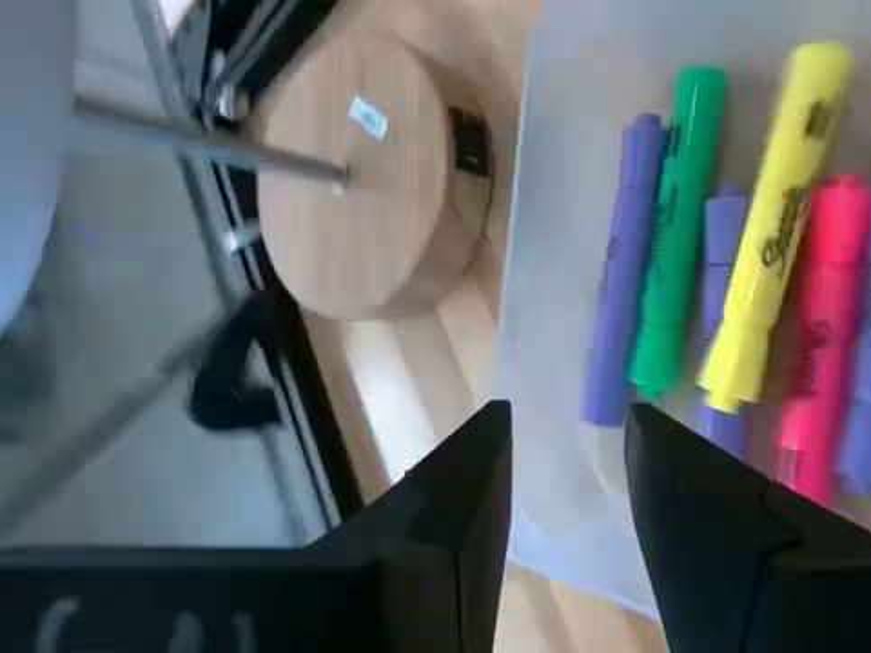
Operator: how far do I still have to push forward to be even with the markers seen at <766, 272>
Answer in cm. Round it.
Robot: Still 8 cm.
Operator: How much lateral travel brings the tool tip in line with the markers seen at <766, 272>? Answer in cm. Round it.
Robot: Estimate: 7 cm to the right.
